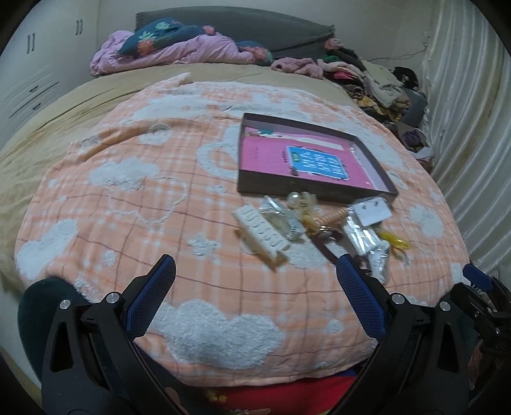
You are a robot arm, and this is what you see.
A grasp on the white hair clip requires a jaw opening of about 31 millimetres.
Between the white hair clip and the shallow dark box, the one that comes first in depth is the white hair clip.
As the crow flies, the white hair clip at [262, 231] to the shallow dark box at [307, 188] is 112 millimetres.
The z-distance from the camera to the earring card is 268 millimetres.
